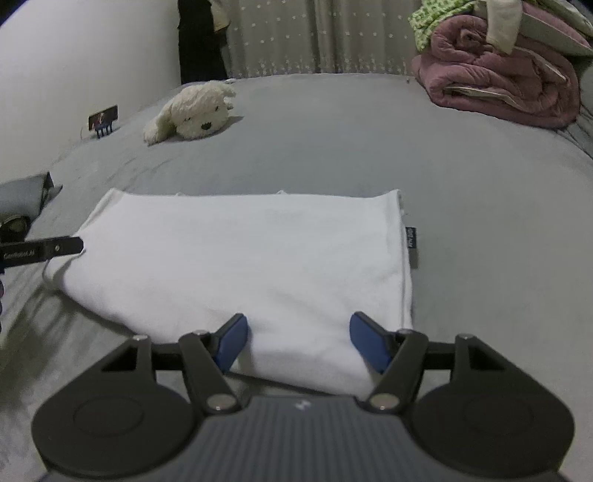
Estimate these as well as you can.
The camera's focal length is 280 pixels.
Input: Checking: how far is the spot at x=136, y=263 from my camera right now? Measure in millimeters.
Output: 205mm
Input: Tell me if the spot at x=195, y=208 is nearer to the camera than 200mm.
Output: Nope
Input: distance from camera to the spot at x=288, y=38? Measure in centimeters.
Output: 193.6cm
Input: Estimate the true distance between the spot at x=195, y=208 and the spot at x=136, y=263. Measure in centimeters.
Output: 8.6cm
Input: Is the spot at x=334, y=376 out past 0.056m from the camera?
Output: Yep
